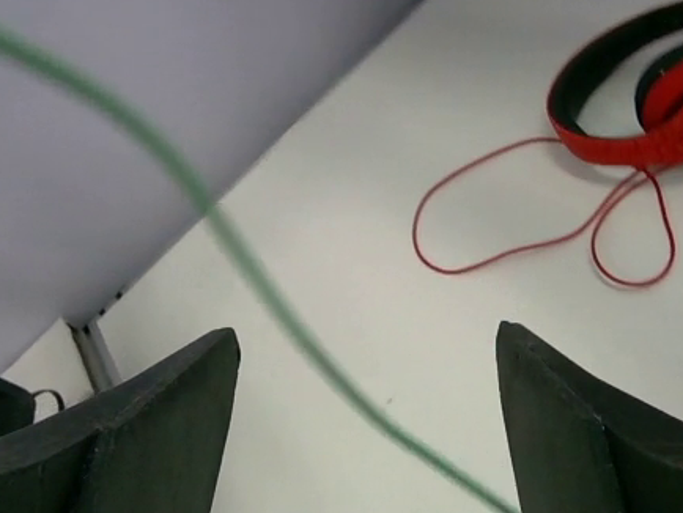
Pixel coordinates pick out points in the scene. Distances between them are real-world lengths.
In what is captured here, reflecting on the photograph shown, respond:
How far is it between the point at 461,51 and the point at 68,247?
21.22 inches

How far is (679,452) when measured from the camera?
0.07 meters

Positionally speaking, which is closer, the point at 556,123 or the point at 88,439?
the point at 88,439

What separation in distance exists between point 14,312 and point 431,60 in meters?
0.60

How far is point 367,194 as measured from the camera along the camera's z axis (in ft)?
2.12

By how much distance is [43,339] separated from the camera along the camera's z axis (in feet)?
2.71

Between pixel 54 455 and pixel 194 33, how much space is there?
781 millimetres

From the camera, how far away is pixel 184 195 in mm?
851

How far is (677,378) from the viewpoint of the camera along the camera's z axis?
36.4cm

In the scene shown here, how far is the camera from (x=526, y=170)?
1.778 feet

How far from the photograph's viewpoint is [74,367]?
2.441 ft

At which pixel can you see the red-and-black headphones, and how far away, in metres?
(671, 87), 0.408 metres

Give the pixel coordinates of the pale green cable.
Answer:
[282,310]

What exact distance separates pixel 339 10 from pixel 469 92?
0.30 metres

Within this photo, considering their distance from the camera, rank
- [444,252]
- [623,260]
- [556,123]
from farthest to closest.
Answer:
[444,252]
[556,123]
[623,260]

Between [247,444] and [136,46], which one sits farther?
[136,46]

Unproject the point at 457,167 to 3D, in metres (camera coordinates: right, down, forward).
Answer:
(0.112, -0.086, 0.596)

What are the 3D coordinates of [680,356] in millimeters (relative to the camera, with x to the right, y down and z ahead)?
(212, 62, 371)

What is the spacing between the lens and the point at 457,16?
0.77 m
